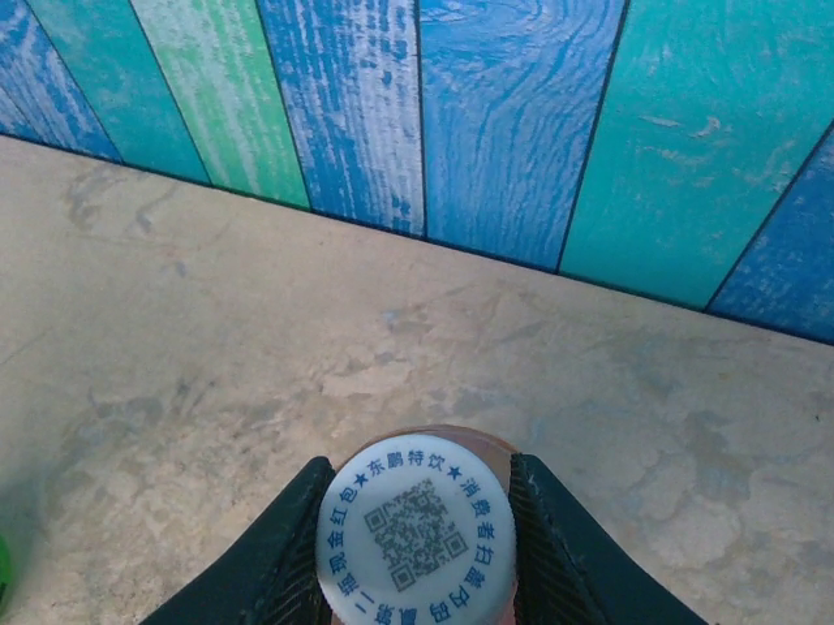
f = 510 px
Straight-line distance, gripper fingertips to the white cap? approx 0.9 inches
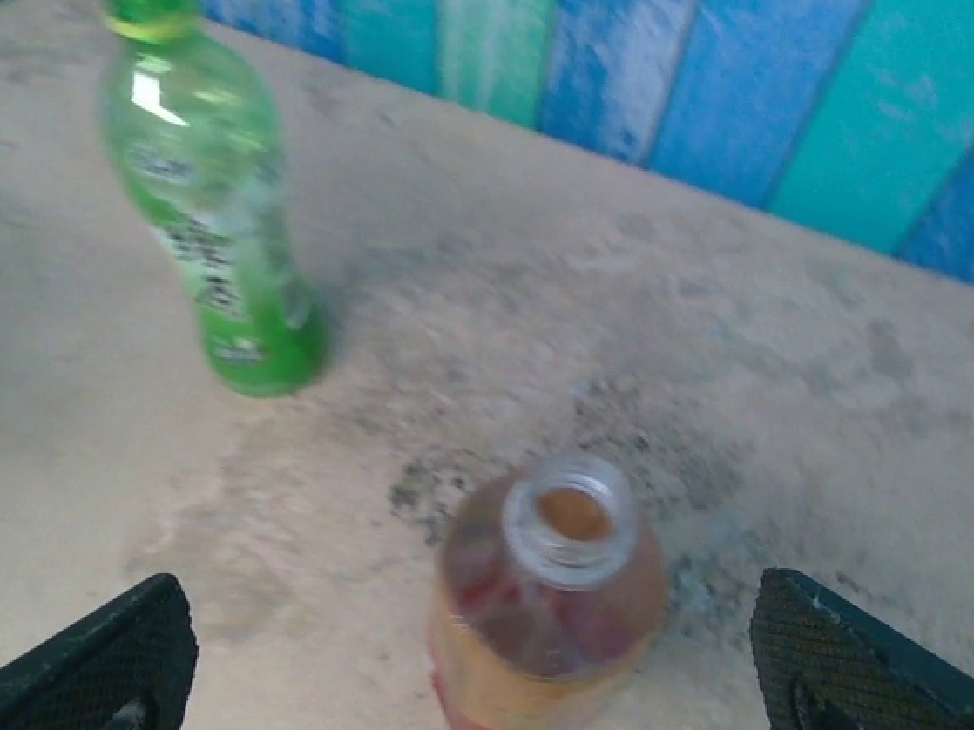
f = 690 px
Straight-line distance, gripper fingertips to the green bottle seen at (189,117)? approx 8.8 inches
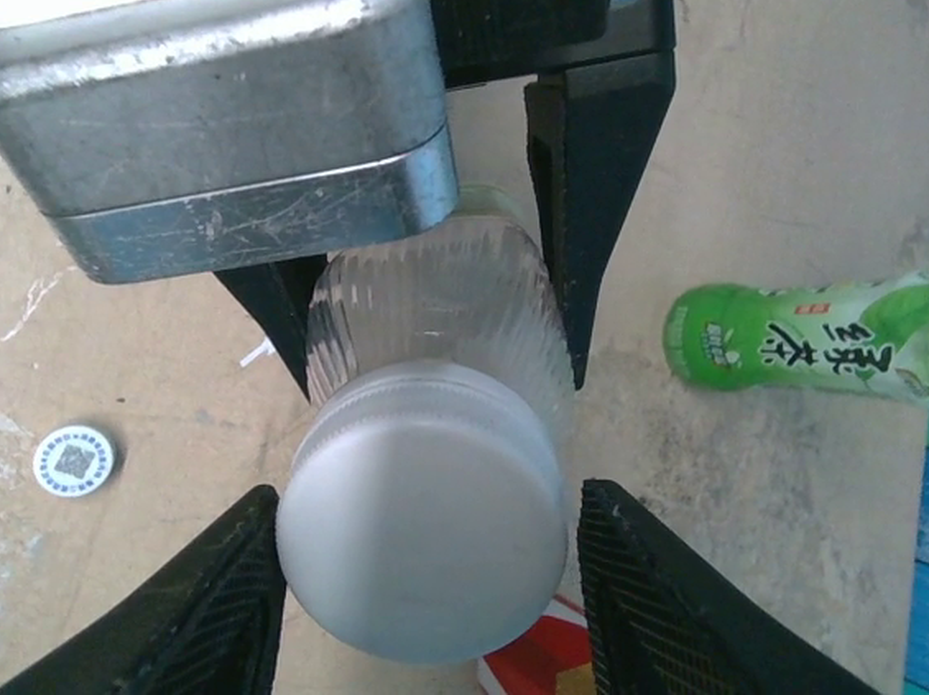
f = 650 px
Straight-line distance, gripper fingertips to the green bottle? approx 11.3 inches
